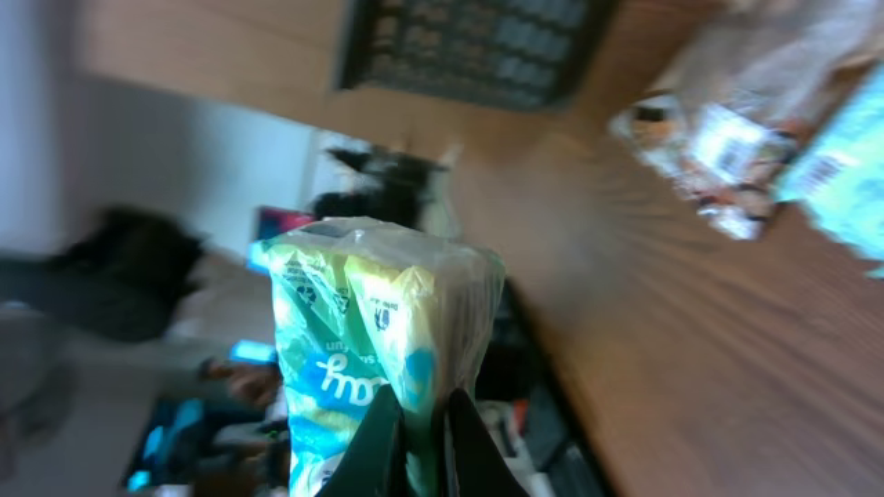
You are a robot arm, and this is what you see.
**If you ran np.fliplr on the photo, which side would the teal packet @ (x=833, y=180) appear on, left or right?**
left

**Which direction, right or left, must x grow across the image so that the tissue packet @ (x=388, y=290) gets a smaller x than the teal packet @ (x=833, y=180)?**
right

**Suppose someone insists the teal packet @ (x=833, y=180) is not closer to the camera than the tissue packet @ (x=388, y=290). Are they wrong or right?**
right

